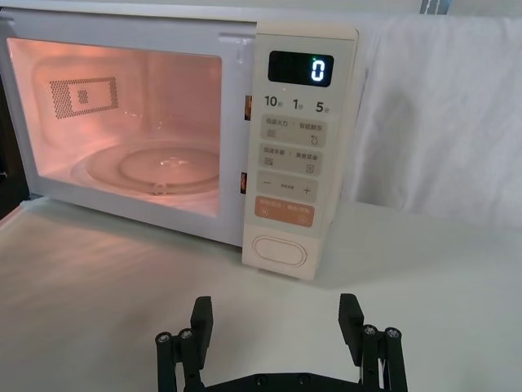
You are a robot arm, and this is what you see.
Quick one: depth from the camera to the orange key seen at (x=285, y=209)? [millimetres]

312

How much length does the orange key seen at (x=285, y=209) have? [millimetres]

58

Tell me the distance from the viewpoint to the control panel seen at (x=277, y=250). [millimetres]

334

